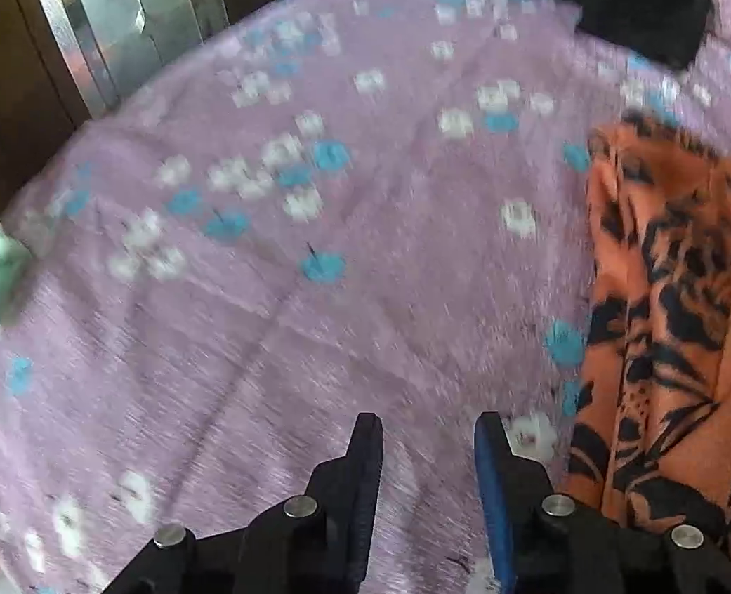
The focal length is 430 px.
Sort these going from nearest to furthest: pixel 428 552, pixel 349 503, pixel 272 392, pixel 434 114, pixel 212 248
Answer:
pixel 349 503, pixel 428 552, pixel 272 392, pixel 212 248, pixel 434 114

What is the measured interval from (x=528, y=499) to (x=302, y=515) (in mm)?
44

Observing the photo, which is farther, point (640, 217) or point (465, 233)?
point (465, 233)

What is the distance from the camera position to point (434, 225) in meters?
0.193

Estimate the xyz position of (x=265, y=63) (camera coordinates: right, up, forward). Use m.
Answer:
(-0.093, 0.202, 0.330)

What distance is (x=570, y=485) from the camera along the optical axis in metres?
0.102

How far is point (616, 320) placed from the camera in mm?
129

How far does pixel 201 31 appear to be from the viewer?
2.286ft

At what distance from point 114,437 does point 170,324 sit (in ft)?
0.181

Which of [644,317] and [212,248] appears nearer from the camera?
[644,317]

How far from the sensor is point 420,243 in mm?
187

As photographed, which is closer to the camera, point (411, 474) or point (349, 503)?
point (349, 503)

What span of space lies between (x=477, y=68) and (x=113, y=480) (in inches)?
13.27

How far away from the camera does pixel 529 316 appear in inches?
6.24

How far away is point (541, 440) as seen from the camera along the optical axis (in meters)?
0.130

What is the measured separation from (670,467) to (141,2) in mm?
880

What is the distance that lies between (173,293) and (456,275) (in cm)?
12.7

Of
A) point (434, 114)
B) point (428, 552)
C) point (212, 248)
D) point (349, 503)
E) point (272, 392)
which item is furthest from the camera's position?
point (434, 114)

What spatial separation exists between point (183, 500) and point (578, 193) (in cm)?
22.4

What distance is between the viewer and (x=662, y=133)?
157 millimetres

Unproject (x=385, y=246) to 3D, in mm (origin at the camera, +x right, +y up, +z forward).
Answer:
(9, 22, 188)

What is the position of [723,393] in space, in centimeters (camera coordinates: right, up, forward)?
(9.6, -2.6, 8.5)

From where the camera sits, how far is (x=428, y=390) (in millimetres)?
146
